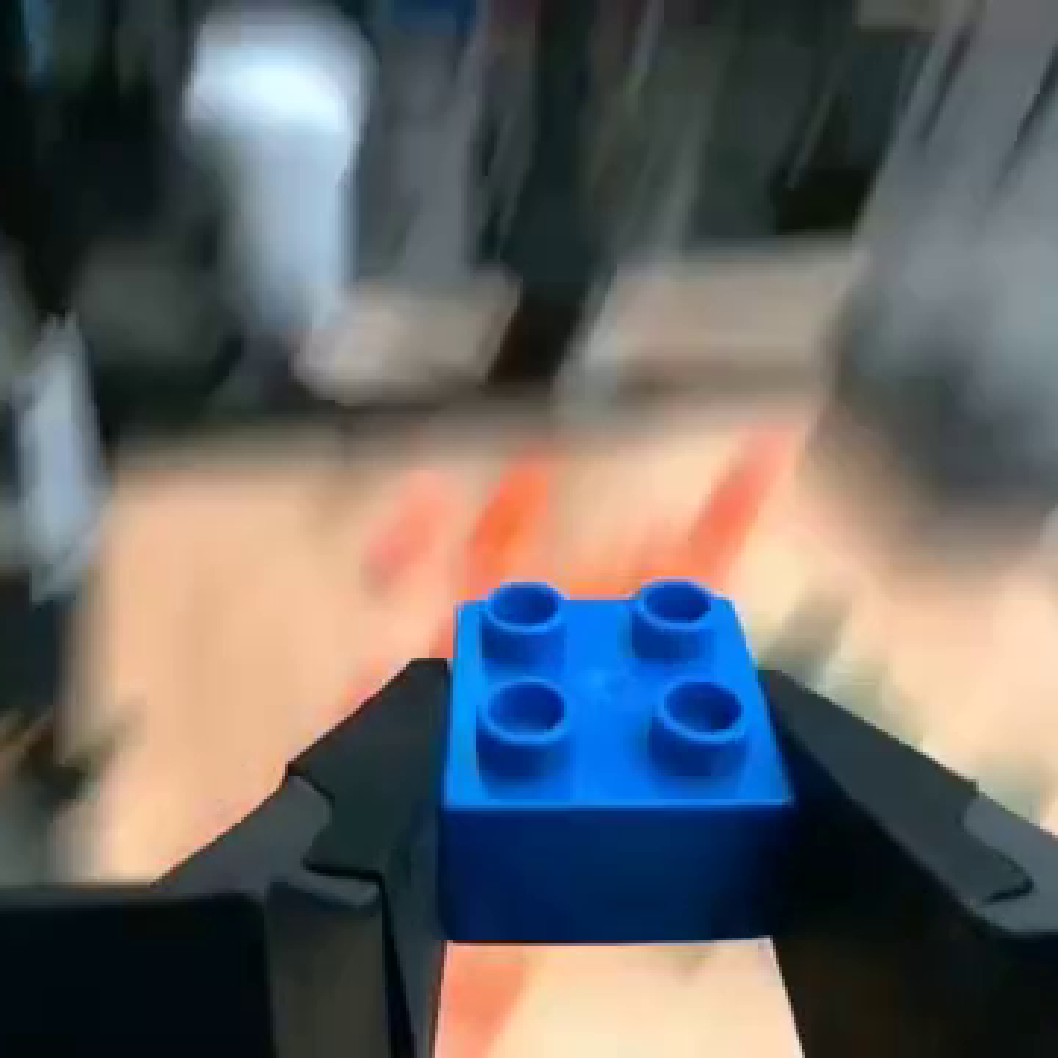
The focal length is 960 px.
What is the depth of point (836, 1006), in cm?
7.6
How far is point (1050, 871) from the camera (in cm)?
6.1
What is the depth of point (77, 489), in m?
0.614
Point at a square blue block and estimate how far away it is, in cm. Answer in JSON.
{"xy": [618, 747], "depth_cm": 8.3}
